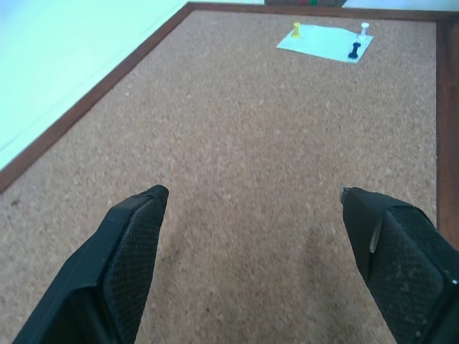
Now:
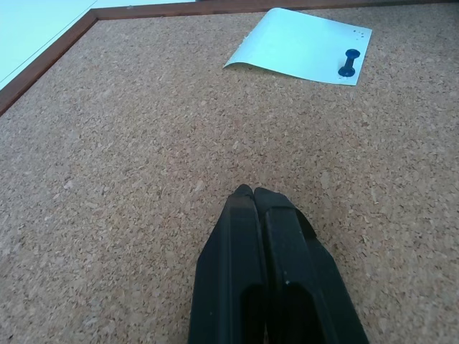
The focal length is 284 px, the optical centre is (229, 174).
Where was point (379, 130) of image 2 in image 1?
[362, 85]
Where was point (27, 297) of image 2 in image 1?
[175, 137]
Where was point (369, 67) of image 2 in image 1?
[367, 54]
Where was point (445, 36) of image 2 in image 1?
[419, 42]
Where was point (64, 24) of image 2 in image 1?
[164, 10]
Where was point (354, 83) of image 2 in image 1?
[356, 62]
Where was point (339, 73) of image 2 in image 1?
[348, 56]
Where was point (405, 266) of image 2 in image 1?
[357, 138]
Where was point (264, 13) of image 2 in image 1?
[308, 18]
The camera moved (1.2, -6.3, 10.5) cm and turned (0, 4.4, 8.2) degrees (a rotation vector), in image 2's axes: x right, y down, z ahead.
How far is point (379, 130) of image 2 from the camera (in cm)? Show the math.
Match in image 1: (362, 85)
Lens distortion: small
Without the rotation = (362, 85) rotated by (0, -4.4, -8.2) degrees = (323, 72)
Disparity in y = 72 - 130 = -58 px
Pixels from centre = 72 - 174 = -102 px
Depth = (focal length * move down - pixels from centre * move ahead) / disparity = (284 * (-6.3) - (-102) * 10.5) / (-58) = (-1789.2 - (-1071)) / (-58) = -718.2 / (-58) = 12.4 cm
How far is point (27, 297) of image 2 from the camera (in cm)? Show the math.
Match in image 1: (175, 137)
Lens distortion: small
Without the rotation = (175, 137) rotated by (0, -4.4, -8.2) degrees = (147, 146)
Disparity in y = 146 - 297 = -151 px
Pixels from centre = 146 - 174 = -28 px
Depth = (focal length * move down - pixels from centre * move ahead) / disparity = (284 * (-6.3) - (-28) * 10.5) / (-151) = (-1789.2 - (-294)) / (-151) = -1495.2 / (-151) = 9.9 cm
